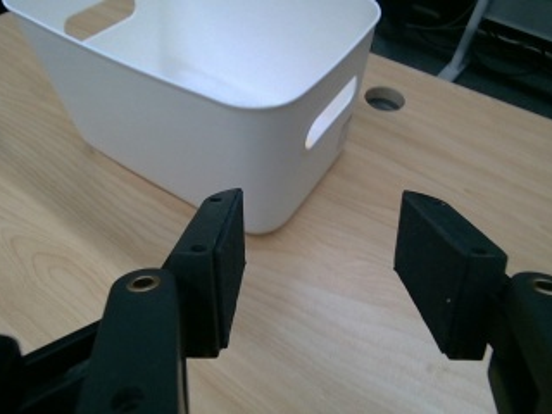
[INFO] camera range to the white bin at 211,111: 22.4 cm
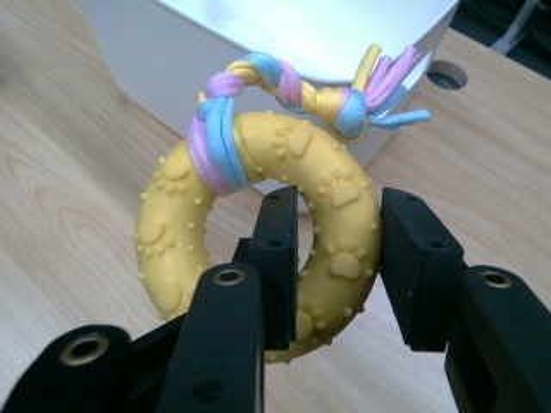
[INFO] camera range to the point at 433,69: 40.6 cm
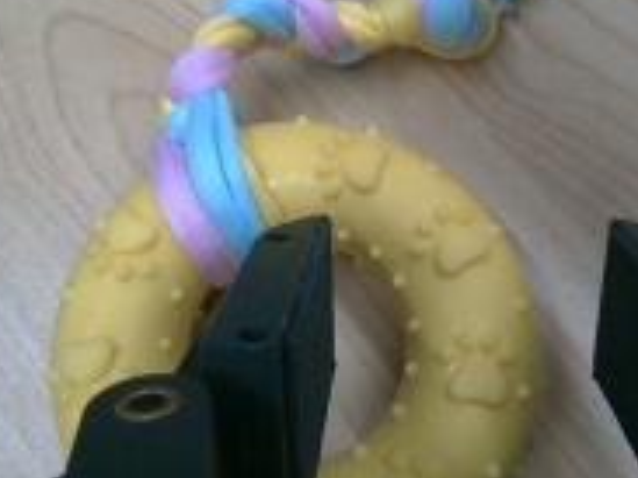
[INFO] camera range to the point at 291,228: 9.3 cm
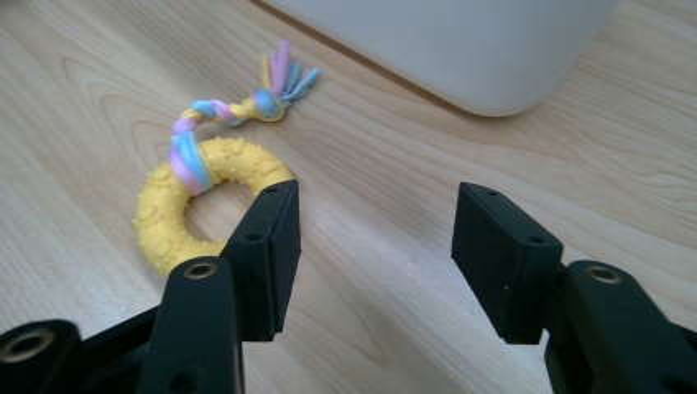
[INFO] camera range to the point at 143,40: 22.2 cm
